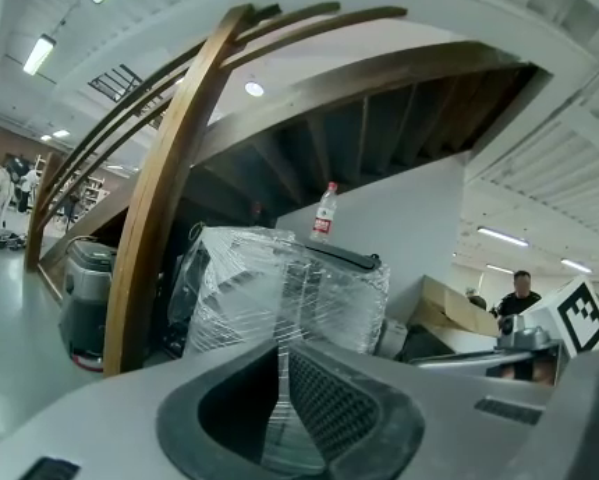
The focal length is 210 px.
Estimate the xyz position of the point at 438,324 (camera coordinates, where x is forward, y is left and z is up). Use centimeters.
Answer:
(121.6, -92.1, -55.2)

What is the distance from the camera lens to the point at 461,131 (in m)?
1.470

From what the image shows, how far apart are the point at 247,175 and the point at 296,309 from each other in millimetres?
990

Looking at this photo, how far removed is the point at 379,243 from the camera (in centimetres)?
193.3

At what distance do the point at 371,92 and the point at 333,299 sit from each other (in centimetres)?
86.7

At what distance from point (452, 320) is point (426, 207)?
1.126 meters

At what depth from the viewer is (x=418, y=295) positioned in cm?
184.2

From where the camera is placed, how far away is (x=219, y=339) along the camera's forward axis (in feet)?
2.014

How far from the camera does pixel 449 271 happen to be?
1.815m

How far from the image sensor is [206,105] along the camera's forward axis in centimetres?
86.5

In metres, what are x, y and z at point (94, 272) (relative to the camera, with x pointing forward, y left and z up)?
(0.802, 1.063, -0.174)

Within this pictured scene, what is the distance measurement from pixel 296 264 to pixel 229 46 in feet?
3.864

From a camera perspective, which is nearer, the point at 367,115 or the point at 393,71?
the point at 393,71

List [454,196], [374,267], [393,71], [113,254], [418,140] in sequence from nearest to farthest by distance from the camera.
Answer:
1. [374,267]
2. [393,71]
3. [113,254]
4. [418,140]
5. [454,196]

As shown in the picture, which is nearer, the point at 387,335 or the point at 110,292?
the point at 110,292

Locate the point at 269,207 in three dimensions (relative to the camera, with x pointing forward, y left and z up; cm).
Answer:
(191.9, 27.6, 30.6)

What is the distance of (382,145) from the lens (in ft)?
4.673

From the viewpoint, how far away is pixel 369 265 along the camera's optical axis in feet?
2.184

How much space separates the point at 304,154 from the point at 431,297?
140.8cm

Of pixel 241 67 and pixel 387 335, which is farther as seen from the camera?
pixel 387 335

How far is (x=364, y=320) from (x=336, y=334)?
0.099m

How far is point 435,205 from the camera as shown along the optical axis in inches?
73.40

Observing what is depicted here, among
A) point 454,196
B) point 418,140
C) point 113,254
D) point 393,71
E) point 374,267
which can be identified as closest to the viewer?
point 374,267
